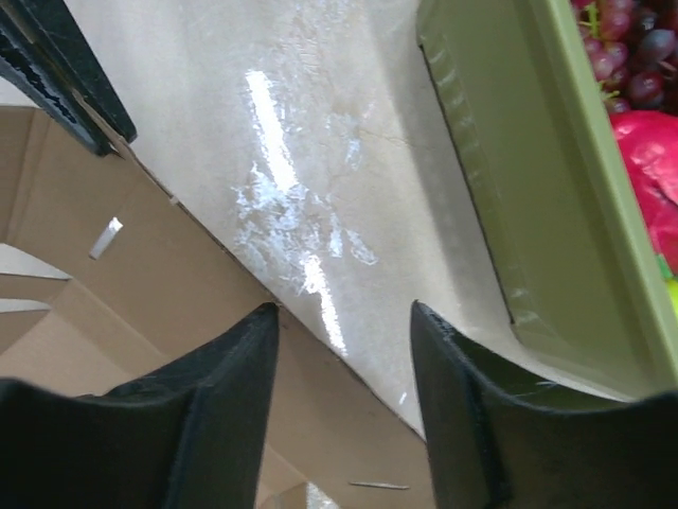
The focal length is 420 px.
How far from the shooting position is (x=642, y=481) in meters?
0.036

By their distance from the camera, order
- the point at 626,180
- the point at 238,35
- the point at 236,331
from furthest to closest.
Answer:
the point at 238,35, the point at 626,180, the point at 236,331

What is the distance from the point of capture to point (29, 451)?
0.119 feet

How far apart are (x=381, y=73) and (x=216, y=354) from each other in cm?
29.6

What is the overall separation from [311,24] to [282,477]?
0.339 meters

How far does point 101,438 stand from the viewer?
1.82 inches

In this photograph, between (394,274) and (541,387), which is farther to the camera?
(394,274)

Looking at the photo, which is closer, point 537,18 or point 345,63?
point 537,18

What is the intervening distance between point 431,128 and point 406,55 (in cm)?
6.3

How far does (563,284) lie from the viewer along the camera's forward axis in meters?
0.235

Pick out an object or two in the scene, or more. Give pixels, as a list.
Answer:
- cardboard (158, 275)

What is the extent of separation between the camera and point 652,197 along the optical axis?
0.789ft

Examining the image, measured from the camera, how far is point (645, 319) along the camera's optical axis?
0.174m

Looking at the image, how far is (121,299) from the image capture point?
22.6 centimetres

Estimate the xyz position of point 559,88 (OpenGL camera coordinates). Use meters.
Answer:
(0.092, 0.074, -0.178)

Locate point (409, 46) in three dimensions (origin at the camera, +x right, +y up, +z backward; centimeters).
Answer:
(5.0, 17.4, -33.5)

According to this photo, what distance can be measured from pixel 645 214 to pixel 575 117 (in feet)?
0.369

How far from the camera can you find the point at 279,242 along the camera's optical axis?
308 millimetres
